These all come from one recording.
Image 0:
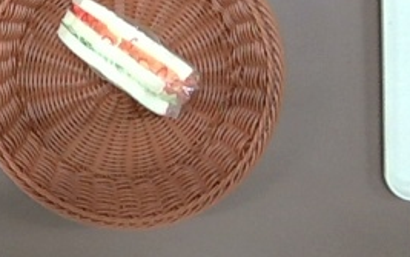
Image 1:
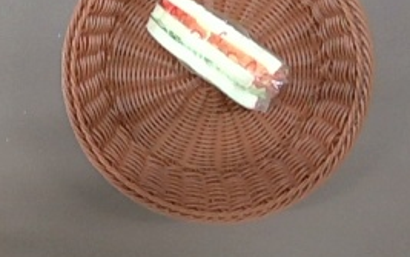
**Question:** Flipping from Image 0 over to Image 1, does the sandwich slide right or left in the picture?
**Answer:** right

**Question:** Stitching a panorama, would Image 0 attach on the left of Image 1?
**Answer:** no

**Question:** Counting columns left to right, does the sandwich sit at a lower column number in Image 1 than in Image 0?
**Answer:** no

